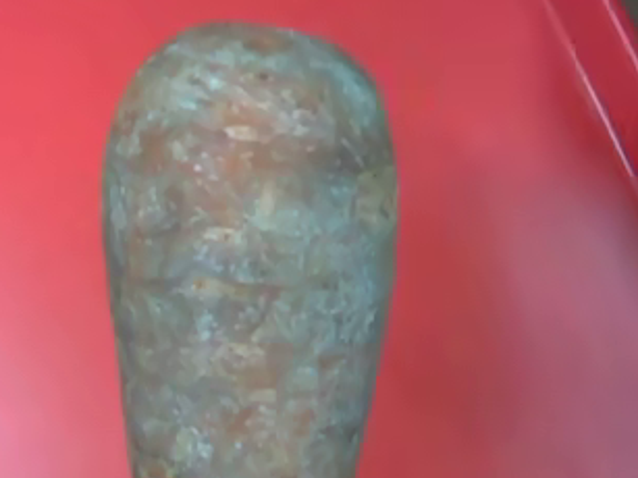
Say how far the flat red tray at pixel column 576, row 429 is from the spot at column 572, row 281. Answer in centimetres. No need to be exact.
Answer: That's roughly 5 cm.
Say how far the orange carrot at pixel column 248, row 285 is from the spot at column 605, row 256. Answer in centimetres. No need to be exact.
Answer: That's roughly 22 cm.
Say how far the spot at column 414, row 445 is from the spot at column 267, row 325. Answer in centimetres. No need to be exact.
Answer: That's roughly 18 cm.
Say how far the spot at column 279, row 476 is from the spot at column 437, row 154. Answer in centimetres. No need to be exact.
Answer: That's roughly 20 cm.
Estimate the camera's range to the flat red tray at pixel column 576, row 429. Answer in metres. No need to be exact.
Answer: Roughly 0.24 m from the viewpoint.
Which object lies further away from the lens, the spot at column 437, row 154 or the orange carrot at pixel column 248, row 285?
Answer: the spot at column 437, row 154
